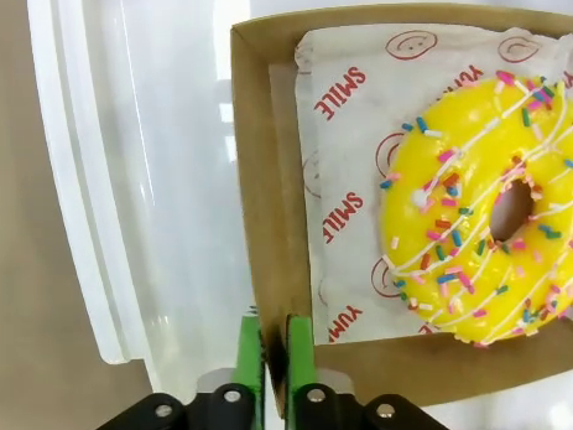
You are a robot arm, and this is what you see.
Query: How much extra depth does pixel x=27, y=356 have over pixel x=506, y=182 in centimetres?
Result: around 5.0 centimeters
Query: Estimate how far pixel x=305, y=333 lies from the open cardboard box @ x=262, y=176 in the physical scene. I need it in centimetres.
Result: around 4.9 centimeters
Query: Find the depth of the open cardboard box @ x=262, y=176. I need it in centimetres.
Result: around 13.8 centimeters
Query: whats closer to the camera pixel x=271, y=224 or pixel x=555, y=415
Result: pixel x=271, y=224
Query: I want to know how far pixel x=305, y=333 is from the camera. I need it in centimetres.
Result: around 12.9 centimeters
